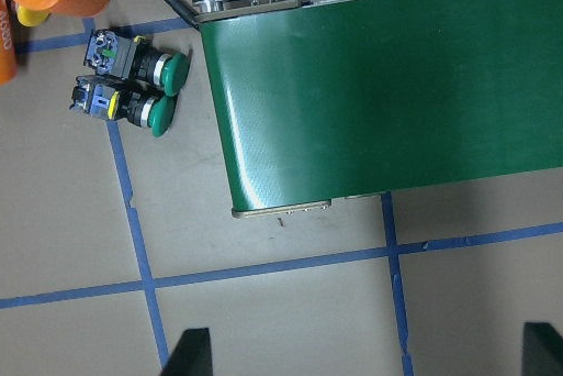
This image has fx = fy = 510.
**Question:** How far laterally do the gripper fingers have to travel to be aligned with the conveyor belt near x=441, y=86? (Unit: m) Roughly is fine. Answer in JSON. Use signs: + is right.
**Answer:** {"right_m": 0.08}

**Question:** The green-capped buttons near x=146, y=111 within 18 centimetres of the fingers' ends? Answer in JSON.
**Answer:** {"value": false}

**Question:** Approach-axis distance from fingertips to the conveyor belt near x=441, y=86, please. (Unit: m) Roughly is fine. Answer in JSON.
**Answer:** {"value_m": 0.24}

